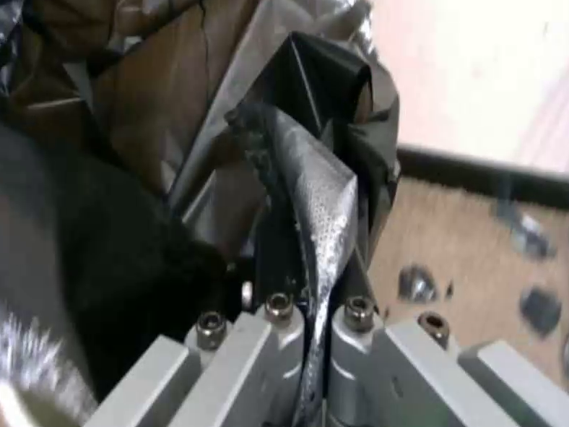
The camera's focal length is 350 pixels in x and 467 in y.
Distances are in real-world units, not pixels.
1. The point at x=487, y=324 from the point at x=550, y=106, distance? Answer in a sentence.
My estimate is 10.4 in.
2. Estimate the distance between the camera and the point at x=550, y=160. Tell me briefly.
Roughly 23.5 in.
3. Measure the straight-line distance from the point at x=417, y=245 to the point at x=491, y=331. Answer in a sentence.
I'd say 5.6 in.
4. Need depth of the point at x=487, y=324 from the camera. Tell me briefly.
21.5 in, roughly.
